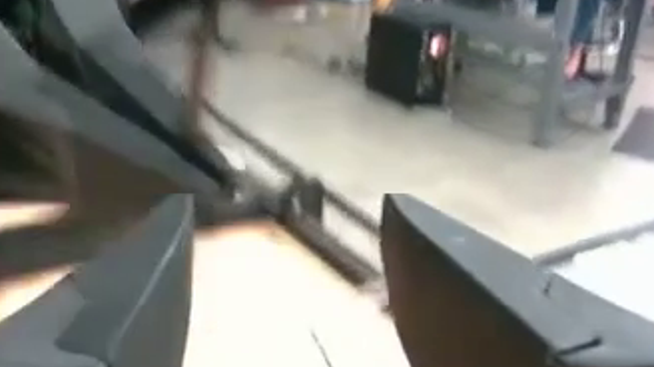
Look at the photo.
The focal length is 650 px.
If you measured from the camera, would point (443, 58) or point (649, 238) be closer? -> point (649, 238)
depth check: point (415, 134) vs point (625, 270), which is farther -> point (415, 134)
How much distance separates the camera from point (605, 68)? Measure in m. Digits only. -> 3.61
